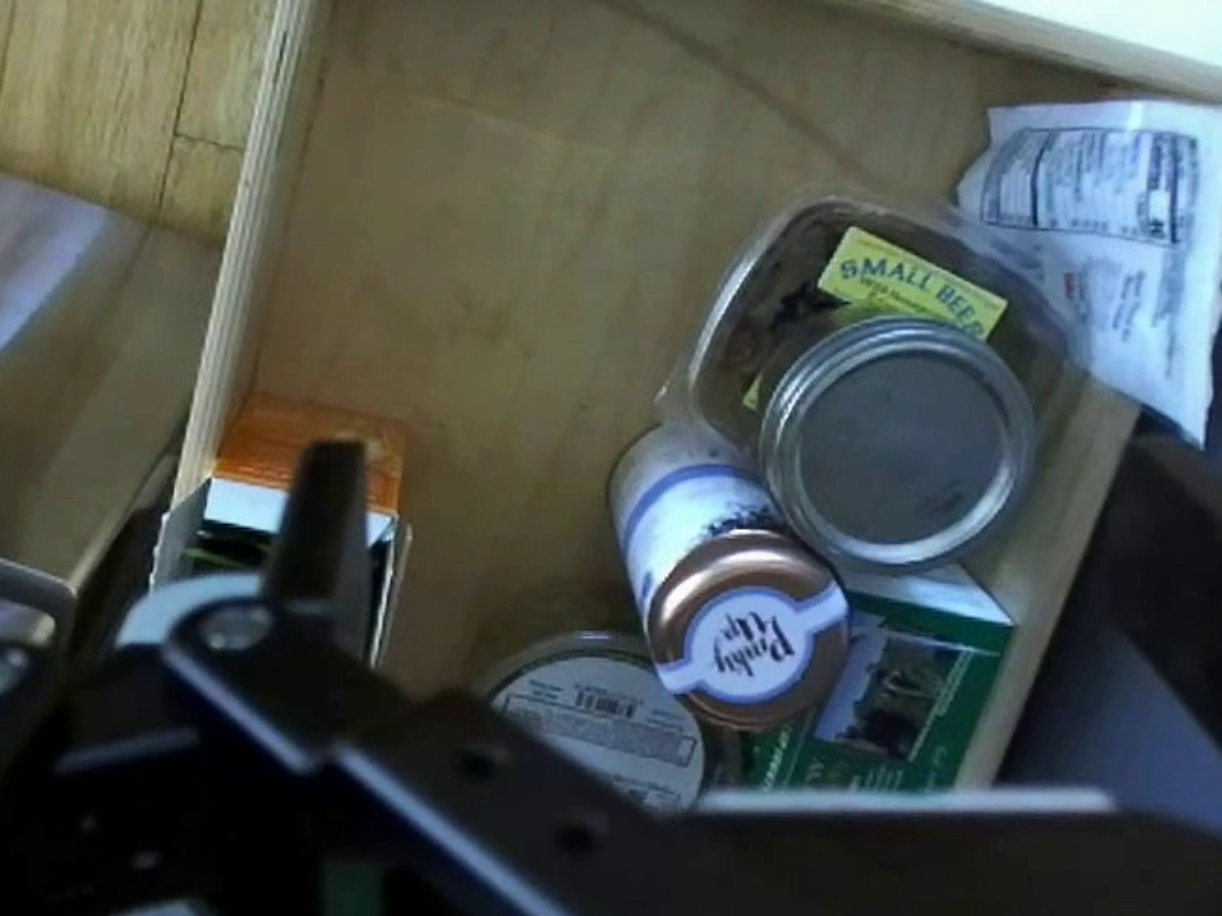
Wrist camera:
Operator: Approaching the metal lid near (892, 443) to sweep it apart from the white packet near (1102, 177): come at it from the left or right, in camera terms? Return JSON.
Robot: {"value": "right"}
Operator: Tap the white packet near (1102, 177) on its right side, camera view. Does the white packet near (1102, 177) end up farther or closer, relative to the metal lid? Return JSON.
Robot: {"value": "closer"}
